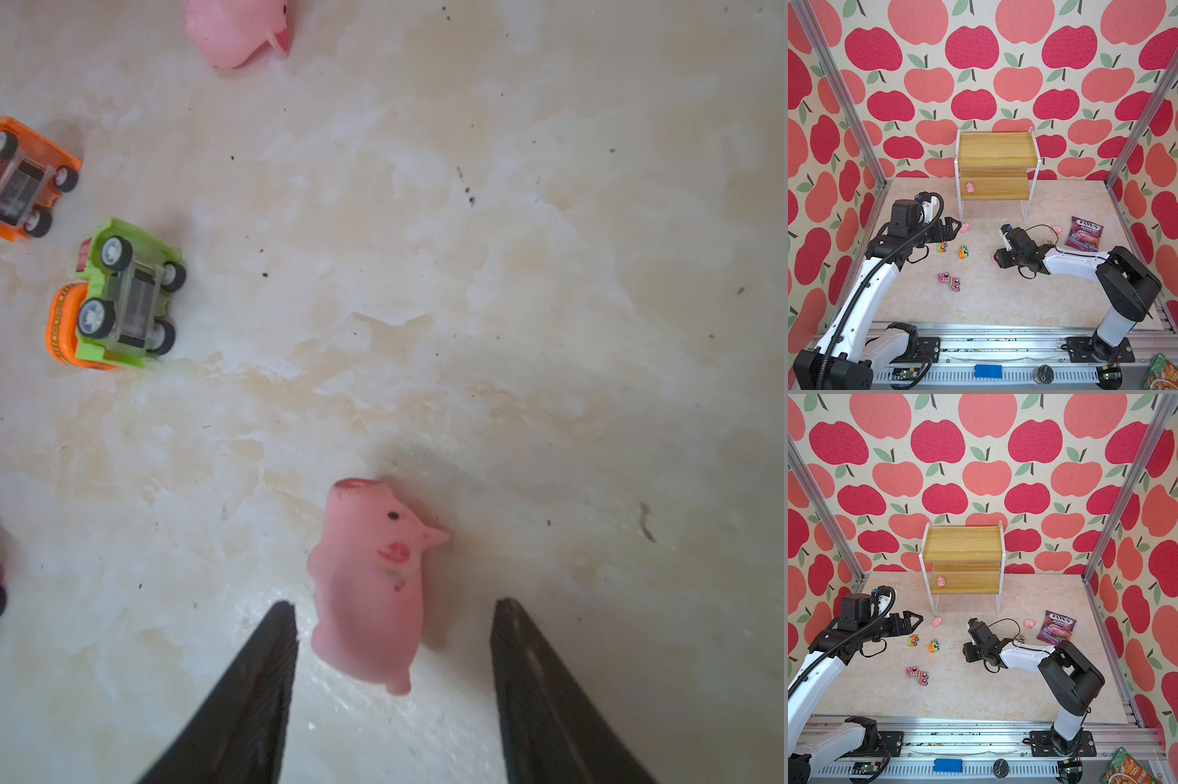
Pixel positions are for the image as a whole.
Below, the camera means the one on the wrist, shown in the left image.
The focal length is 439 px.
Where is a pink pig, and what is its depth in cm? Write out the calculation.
Pixel: (371, 583)
Edges: (308, 567), (423, 596)
Apparent size = sqrt((423 - 308)^2 + (596 - 567)^2) = 119 px
Physical size: about 3.0 cm
Distance from the camera = focal length * physical size / apparent size = 439 * 3.0 / 119 = 11.1 cm
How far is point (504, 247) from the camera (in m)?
0.138
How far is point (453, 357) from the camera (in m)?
0.138
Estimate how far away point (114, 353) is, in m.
0.156
